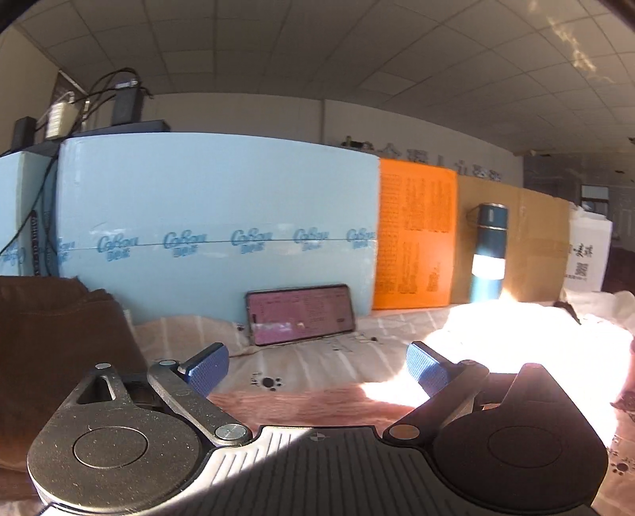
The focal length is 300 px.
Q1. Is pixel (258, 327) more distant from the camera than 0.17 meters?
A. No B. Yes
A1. B. Yes

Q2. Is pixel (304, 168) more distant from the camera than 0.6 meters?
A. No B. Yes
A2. A. No

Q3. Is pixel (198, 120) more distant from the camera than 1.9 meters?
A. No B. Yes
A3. B. Yes

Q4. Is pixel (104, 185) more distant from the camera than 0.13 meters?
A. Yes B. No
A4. A. Yes

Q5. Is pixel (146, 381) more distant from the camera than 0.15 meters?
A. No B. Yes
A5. A. No

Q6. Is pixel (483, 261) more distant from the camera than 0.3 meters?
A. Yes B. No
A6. A. Yes

